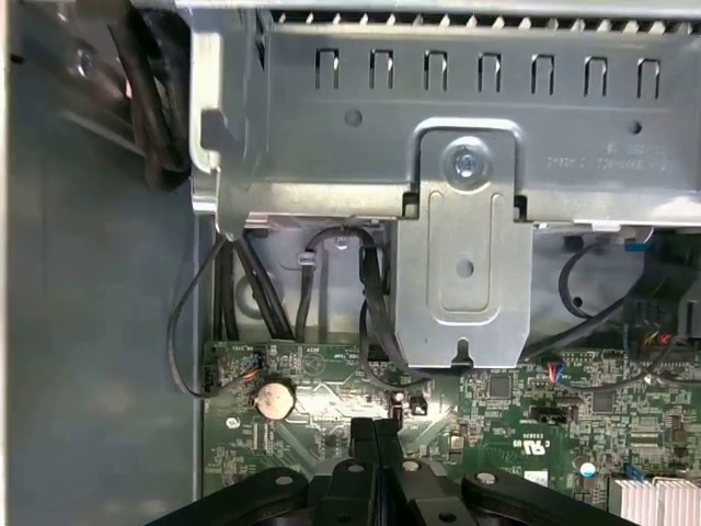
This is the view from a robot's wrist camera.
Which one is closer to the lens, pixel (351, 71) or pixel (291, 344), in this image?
pixel (351, 71)

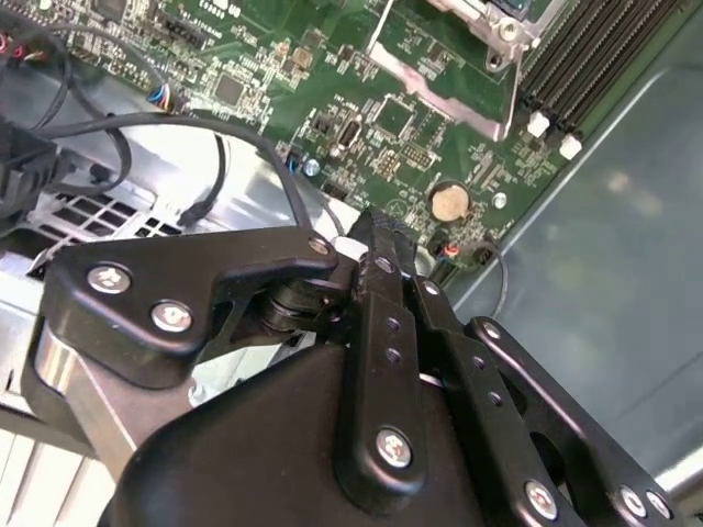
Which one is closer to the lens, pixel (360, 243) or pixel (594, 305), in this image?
pixel (360, 243)

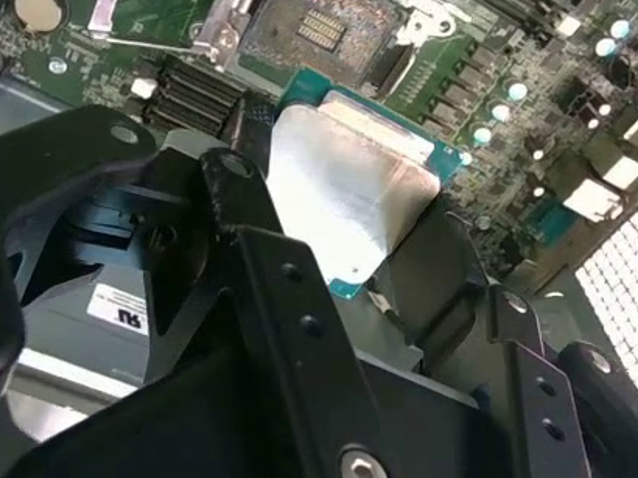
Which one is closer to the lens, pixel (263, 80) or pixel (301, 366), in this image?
pixel (301, 366)

